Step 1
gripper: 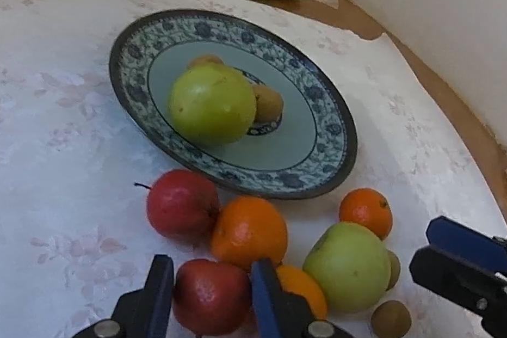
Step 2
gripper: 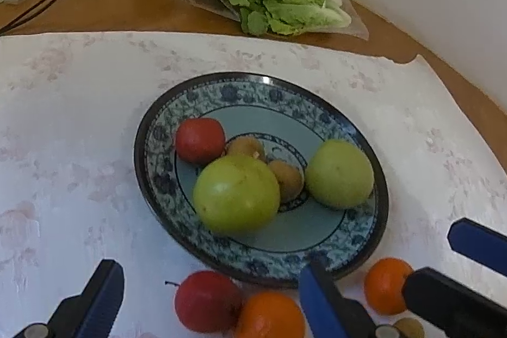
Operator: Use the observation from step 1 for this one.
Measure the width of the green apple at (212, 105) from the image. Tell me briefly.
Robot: About 4.5cm across.
